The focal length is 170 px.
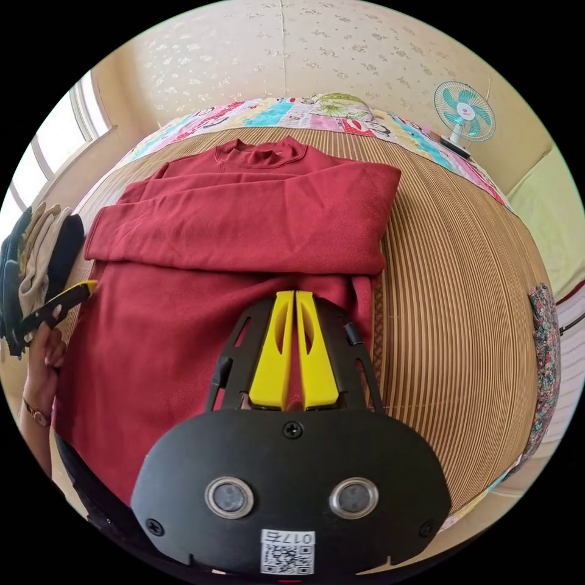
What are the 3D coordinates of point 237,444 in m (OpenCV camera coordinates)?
(-0.017, 0.046, 0.040)

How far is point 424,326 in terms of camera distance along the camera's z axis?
0.158 meters

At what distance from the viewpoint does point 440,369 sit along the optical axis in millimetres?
137

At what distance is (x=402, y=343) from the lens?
14.9 cm

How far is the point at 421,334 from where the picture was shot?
0.509 ft

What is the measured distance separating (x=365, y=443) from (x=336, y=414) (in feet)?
0.048

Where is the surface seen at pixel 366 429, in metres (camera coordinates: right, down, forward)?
(0.024, 0.044, 0.043)

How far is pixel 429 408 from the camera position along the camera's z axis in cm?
12.3

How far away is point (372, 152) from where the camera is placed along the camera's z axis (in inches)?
12.59

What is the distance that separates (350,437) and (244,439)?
34 millimetres

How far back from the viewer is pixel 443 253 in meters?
0.189

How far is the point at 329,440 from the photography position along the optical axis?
42 mm

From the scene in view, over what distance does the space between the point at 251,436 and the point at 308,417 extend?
0.019 metres

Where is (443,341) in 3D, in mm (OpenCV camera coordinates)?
(175, 52, 148)

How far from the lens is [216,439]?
40mm
